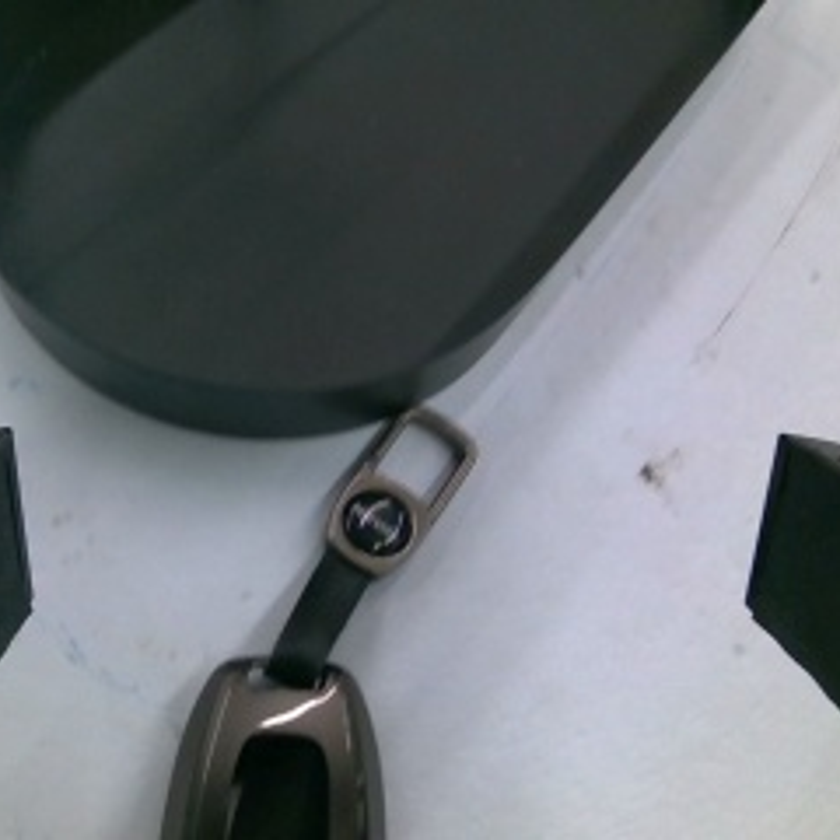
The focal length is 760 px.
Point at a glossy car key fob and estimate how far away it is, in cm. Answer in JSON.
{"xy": [278, 778], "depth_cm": 13.9}
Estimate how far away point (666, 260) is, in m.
0.212
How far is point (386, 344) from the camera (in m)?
0.191
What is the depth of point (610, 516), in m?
0.182
